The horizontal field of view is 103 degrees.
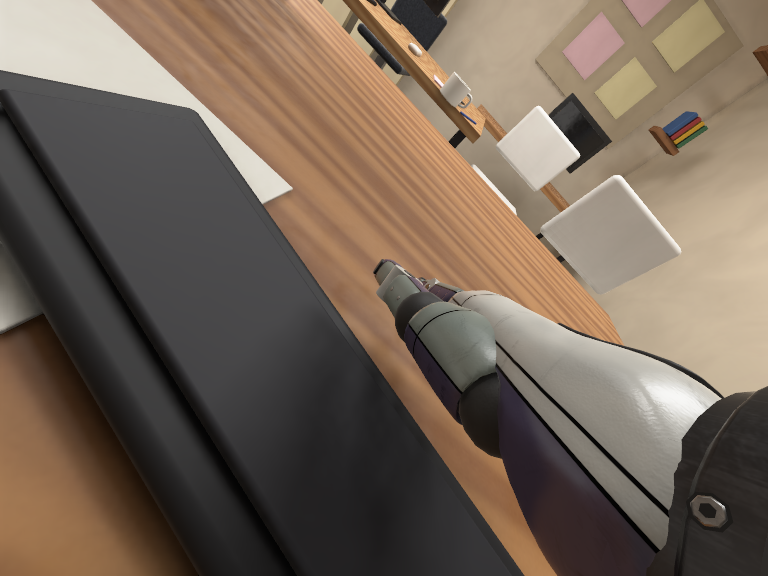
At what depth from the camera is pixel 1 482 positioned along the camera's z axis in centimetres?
9.4

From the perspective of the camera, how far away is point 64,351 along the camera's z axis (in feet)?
0.389

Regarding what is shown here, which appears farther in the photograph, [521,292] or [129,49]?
[521,292]

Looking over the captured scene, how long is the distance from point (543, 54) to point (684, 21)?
3.830 feet

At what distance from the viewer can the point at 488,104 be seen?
11.932 ft

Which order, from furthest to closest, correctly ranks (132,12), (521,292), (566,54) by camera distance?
(566,54) → (521,292) → (132,12)

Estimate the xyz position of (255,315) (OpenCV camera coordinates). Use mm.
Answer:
(-62, 13, 147)

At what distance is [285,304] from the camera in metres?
0.162

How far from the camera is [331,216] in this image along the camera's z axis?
28.6 centimetres

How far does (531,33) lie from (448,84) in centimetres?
285.3

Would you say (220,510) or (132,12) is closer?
(220,510)

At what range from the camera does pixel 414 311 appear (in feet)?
0.364

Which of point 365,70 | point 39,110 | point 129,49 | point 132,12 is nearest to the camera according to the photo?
point 39,110

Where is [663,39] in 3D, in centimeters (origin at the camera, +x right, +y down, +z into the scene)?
(267.4, -237.7, 294.1)

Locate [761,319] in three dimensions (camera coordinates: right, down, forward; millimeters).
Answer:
(1960, 164, 1596)

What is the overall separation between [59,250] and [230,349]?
0.073 m

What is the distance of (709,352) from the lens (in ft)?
5.486

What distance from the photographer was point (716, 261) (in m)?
2.008

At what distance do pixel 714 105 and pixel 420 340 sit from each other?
15.902 feet

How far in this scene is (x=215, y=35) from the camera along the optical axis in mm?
335

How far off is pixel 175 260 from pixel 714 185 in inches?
145.74

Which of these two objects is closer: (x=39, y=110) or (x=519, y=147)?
(x=39, y=110)

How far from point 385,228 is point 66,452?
0.288 metres
